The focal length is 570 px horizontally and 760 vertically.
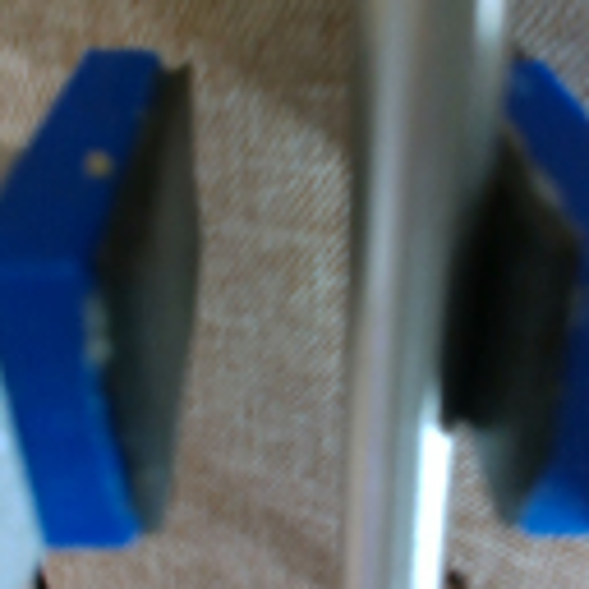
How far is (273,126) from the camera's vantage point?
0.303 feet

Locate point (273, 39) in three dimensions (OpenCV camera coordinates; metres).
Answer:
(-0.003, -0.030, 0.089)

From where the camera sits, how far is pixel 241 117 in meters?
0.094

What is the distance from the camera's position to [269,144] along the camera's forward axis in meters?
0.093

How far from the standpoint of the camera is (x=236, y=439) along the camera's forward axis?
0.117 m

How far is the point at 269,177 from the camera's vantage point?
0.311ft

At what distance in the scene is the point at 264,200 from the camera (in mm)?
96

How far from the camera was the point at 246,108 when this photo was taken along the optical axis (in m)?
0.093

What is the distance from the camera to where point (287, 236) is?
0.097 metres
